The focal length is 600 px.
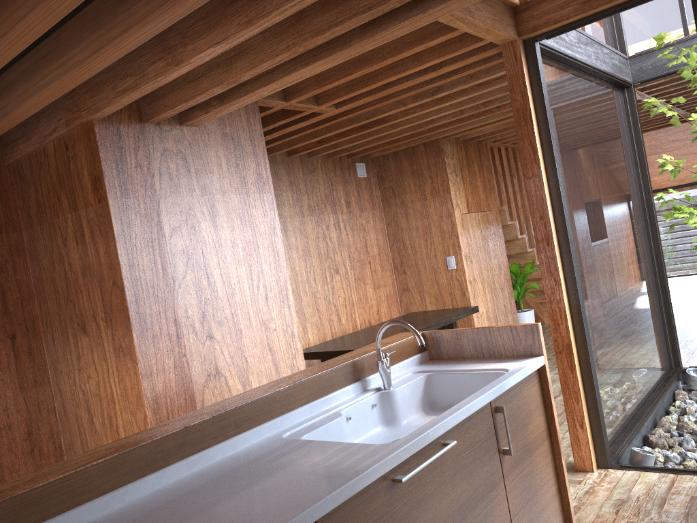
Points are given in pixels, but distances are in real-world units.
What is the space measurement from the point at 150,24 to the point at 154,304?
130 centimetres

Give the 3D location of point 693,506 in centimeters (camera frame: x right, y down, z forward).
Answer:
(146, 105, 263)

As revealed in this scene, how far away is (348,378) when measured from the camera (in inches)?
92.3

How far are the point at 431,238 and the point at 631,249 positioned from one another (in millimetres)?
2067

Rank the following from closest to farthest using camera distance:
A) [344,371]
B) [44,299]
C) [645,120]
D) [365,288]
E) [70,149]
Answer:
[344,371] < [70,149] < [44,299] < [365,288] < [645,120]

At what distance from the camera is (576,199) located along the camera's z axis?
3536 millimetres

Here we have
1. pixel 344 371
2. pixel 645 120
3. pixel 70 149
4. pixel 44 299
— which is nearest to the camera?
pixel 344 371

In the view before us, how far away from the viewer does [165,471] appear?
5.48 feet

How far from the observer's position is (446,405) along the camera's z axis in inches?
97.9

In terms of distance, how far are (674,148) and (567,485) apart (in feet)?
27.9

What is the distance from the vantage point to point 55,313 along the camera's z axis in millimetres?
2972

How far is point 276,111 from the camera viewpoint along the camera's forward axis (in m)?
3.98

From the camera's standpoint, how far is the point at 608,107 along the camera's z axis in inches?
171

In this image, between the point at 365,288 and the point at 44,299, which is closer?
the point at 44,299

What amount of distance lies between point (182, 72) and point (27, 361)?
5.77 ft

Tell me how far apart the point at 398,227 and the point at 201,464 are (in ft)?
15.2

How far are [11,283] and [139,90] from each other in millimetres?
1359

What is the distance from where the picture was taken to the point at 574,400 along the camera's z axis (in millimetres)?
3177

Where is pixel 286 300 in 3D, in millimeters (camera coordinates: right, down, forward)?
(-391, 195, 3303)

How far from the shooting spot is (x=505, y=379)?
2.17 metres

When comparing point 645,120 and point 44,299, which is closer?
point 44,299

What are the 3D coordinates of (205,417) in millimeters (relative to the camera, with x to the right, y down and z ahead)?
(-462, 461, 1820)

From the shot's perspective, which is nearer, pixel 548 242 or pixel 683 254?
pixel 548 242
